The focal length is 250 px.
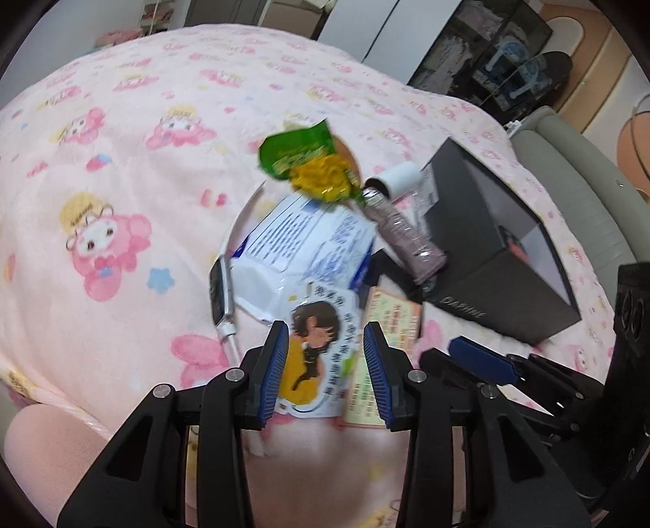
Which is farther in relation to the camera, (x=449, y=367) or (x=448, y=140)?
(x=448, y=140)

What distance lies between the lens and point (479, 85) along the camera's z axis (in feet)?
4.455

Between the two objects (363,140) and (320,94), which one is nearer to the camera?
(363,140)

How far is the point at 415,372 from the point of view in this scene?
7.7 centimetres

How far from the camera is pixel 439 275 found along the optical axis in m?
0.246

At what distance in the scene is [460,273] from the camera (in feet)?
0.710

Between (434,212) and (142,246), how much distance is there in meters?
0.318

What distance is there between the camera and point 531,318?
0.243 m

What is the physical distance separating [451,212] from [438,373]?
0.202 m

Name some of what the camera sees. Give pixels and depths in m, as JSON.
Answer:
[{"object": "pink blanket", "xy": [122, 195], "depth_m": 0.160}, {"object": "cartoon sticker card", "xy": [321, 345], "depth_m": 0.164}]

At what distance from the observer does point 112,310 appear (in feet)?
0.378

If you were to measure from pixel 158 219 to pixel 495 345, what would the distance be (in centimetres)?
39.4

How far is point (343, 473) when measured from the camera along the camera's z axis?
128mm

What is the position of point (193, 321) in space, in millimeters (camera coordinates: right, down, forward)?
(-84, 37, 143)

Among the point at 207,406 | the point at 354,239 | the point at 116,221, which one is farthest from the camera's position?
the point at 354,239

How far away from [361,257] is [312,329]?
3.27 inches

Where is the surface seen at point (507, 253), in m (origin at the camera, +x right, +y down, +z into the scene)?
(0.161, -0.010, 0.175)

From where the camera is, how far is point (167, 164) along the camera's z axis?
0.199 meters
